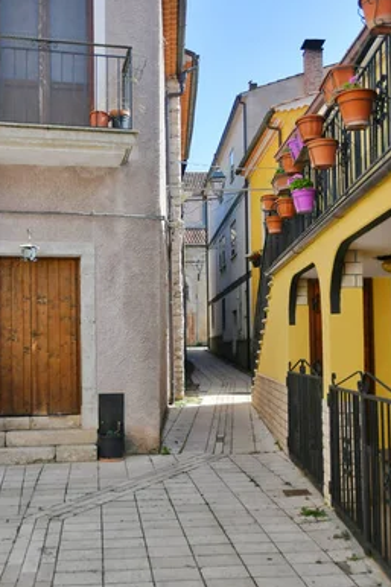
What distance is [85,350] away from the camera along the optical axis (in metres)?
9.78

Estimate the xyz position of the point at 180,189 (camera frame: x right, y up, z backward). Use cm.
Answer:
(-36, 247, -1741)

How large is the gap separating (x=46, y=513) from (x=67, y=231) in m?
4.00

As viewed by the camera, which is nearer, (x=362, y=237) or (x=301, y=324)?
(x=362, y=237)

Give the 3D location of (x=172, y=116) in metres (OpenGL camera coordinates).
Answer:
(-0.52, 4.06, -16.78)

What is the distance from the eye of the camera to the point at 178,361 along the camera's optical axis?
1621cm

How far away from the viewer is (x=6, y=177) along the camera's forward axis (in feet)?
31.7

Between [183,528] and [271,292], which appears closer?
[183,528]

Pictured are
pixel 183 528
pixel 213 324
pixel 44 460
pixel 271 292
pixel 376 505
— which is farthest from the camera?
pixel 213 324

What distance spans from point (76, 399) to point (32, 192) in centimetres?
282

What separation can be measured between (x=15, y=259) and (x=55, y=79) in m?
2.50

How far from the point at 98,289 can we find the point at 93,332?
570mm

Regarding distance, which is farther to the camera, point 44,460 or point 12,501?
point 44,460

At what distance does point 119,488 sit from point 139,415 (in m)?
1.87

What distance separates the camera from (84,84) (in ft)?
32.7

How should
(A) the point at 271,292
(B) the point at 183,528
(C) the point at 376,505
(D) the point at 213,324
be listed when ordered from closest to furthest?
(C) the point at 376,505 → (B) the point at 183,528 → (A) the point at 271,292 → (D) the point at 213,324

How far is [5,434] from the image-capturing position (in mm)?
9462

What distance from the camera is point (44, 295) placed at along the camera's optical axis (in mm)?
9888

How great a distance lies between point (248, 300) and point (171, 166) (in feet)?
19.8

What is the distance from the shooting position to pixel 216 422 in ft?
41.2

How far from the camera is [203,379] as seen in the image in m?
21.1

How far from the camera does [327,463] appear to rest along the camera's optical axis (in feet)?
23.1

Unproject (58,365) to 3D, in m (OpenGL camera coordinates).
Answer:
(-1.83, -0.97, -9.86)
